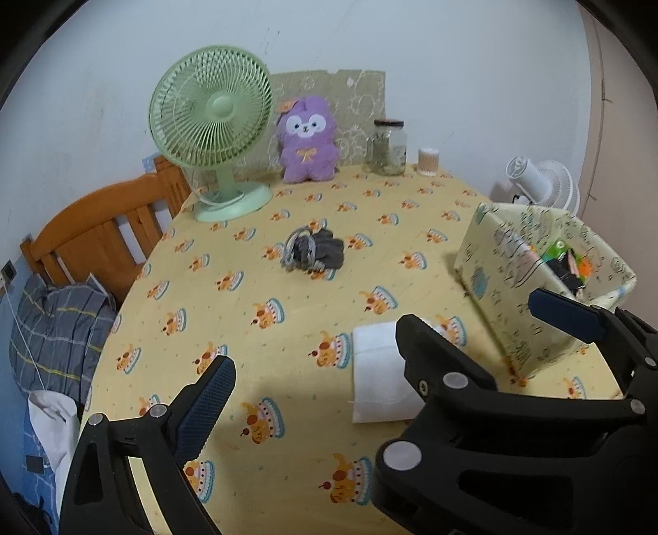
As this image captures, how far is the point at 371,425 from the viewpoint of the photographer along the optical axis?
16.9cm

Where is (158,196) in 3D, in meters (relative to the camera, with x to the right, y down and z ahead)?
(-0.482, -0.253, 0.550)

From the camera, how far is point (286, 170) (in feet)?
1.759

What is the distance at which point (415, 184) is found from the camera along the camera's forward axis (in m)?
0.521

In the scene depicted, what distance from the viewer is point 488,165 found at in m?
0.683

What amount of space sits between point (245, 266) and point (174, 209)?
0.463 m

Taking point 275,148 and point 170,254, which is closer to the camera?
point 170,254

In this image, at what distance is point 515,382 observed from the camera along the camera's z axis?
0.577ft

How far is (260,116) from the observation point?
13.63 inches

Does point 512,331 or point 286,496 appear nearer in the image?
point 286,496

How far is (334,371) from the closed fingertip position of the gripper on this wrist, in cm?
8.5

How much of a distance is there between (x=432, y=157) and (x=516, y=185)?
330 millimetres

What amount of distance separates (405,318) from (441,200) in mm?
442

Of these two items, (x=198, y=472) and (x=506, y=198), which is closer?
(x=198, y=472)

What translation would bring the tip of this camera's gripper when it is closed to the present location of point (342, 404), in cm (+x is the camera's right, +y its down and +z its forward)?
(0.8, 5.7, 5.3)

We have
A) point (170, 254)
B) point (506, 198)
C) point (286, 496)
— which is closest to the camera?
point (286, 496)

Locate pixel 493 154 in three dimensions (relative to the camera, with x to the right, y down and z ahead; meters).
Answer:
(0.556, -0.457, 0.654)

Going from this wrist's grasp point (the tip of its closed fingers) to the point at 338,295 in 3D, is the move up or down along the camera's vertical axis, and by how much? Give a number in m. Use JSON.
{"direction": "up", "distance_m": 0.026}

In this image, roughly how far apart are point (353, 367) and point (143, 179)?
28.11 inches

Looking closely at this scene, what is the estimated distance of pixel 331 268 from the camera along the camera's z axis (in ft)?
1.014

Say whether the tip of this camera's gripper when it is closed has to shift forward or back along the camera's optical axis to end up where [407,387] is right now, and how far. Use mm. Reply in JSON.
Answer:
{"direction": "forward", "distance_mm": 36}

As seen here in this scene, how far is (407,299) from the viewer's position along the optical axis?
0.263m

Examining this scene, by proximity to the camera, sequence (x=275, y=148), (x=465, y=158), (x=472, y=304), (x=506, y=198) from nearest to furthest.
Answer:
(x=472, y=304) → (x=275, y=148) → (x=465, y=158) → (x=506, y=198)

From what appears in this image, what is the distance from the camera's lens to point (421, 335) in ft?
0.288

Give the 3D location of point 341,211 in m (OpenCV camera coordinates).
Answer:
(0.016, -0.131, 0.423)

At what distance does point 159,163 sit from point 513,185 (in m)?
1.028

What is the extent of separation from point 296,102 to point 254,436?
637mm
